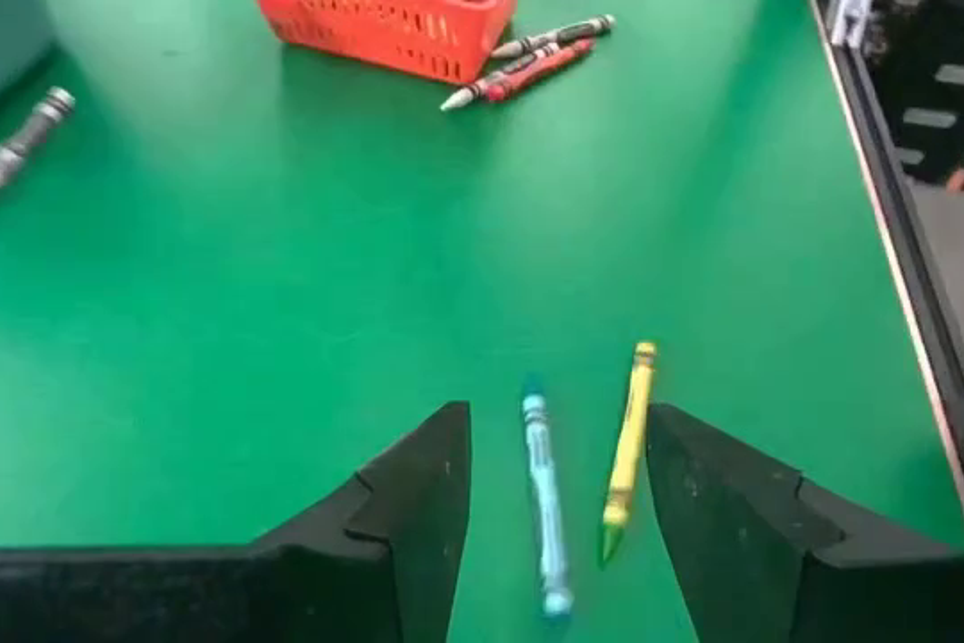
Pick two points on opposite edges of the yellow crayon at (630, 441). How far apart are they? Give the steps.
Real size ≈ 9.0 cm
Opposite edges: (607, 562), (650, 341)
Size in pixels = √((650 − 607)² + (562 − 341)²) = 225 px
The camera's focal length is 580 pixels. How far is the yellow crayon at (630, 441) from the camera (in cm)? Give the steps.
Depth = focal length × real size / size in pixels = 580 × 9.0 / 225 = 23.2 cm
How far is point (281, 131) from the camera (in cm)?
30.7
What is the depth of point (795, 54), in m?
0.383
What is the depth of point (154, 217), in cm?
27.1
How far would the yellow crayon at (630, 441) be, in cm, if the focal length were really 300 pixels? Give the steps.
Depth = focal length × real size / size in pixels = 300 × 9.0 / 225 = 12.0 cm
